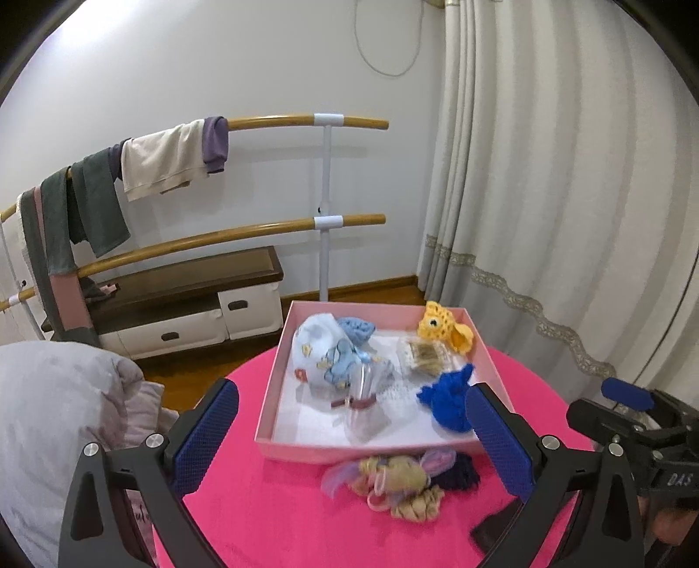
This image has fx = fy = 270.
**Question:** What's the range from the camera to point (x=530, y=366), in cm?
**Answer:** 109.3 cm.

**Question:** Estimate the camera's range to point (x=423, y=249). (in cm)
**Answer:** 185.4 cm.

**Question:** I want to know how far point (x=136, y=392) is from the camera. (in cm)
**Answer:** 51.6 cm.

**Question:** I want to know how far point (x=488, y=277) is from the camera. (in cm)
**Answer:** 130.3 cm.

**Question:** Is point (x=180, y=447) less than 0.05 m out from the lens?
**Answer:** No.

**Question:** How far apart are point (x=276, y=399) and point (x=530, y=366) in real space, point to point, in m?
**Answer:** 1.240 m.

